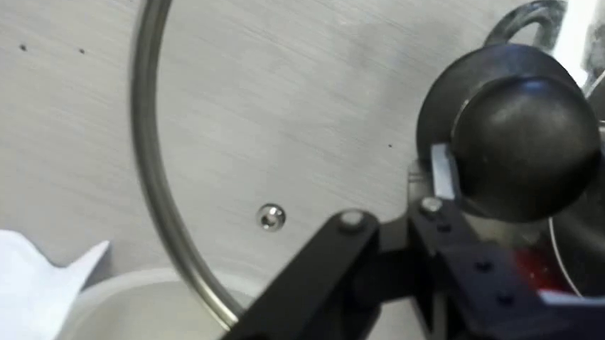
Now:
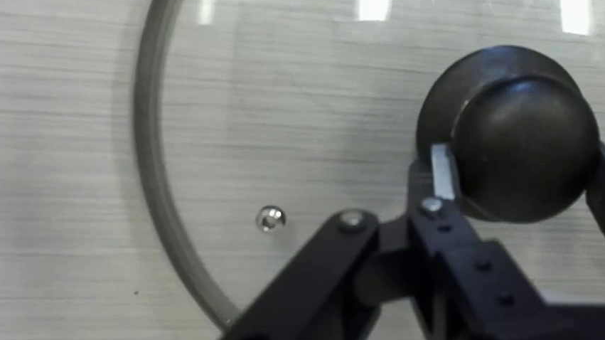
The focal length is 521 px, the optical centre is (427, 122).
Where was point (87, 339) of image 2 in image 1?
out of view
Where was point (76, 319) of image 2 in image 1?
out of view
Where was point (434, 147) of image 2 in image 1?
on the gripper
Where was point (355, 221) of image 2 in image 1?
on the gripper
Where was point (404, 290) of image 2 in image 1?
on the gripper
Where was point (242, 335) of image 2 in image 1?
on the gripper
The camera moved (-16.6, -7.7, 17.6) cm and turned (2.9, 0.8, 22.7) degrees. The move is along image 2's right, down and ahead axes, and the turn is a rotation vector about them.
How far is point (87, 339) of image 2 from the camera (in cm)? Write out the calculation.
In image 1: out of view, so can't triangulate
Estimated depth ≈ 20.3 cm
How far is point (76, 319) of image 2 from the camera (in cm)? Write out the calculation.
In image 1: out of view, so can't triangulate
Estimated depth ≈ 20.1 cm
